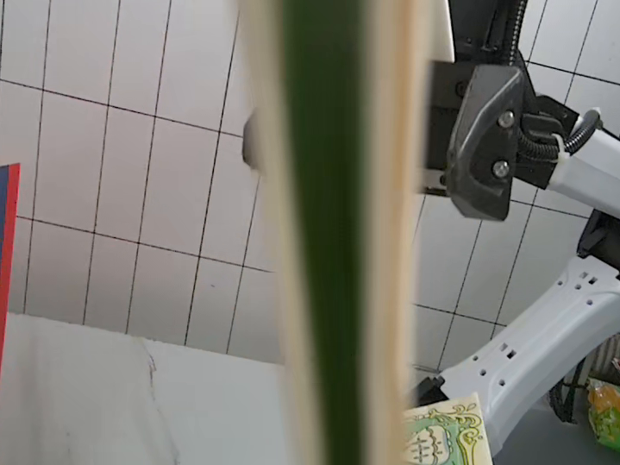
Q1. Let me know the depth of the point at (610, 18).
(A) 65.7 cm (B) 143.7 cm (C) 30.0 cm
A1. (A)

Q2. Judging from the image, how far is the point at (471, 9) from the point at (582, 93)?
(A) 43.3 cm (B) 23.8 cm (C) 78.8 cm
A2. (A)

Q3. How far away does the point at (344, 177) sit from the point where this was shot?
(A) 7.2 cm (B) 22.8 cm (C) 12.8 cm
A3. (A)

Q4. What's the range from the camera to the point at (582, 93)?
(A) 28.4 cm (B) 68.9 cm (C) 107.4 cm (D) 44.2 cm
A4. (B)

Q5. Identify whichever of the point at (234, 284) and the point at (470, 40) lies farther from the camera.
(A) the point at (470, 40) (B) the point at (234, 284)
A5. (B)

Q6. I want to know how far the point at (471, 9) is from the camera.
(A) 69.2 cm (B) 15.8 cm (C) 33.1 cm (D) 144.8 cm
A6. (C)

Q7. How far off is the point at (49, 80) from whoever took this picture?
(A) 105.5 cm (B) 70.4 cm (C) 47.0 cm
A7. (B)

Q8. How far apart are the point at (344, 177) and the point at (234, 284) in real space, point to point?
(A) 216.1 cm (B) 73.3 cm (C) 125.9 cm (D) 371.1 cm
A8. (B)

